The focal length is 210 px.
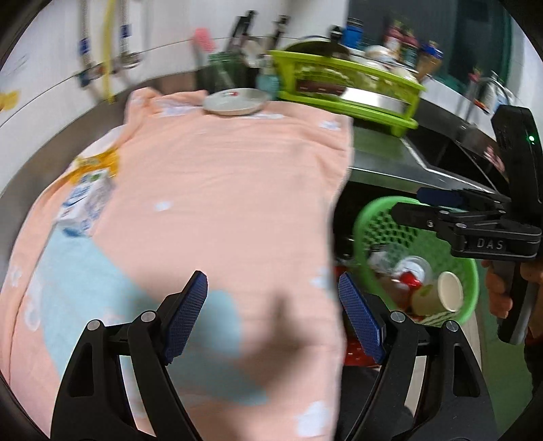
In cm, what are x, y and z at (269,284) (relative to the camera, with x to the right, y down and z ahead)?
(-0.3, 6.2, 19.3)

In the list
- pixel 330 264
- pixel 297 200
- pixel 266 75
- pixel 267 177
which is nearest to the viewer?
pixel 330 264

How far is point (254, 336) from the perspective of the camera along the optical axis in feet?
0.52

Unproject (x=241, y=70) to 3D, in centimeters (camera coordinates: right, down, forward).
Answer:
(-10.2, -48.7, 55.1)

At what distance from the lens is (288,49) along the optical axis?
0.40 meters

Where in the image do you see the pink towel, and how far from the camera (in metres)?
(220, 190), 0.278 metres

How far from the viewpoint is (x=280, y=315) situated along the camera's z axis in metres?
0.17

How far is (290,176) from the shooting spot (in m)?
0.30

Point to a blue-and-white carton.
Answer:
(87,203)

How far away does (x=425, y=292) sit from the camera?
0.881 ft

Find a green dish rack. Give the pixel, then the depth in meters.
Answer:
[346,110], 0.450 meters

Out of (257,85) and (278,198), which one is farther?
(257,85)

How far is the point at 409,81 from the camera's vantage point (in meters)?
0.35

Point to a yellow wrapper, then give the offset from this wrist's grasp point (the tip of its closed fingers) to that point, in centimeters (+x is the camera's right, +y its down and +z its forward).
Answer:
(98,163), offset (-30.6, -13.4, 13.2)

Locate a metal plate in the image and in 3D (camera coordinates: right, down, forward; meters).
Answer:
(234, 99), at (-0.110, -0.346, 0.527)

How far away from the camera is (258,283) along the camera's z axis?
0.19 metres

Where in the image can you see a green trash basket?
(469,281)

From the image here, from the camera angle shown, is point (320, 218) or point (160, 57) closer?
point (320, 218)

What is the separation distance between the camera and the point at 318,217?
0.26 m

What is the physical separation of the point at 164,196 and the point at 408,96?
0.60 m

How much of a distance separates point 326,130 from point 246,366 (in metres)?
0.43

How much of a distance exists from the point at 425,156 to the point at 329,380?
0.57 meters

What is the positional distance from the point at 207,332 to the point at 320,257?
13.7 centimetres
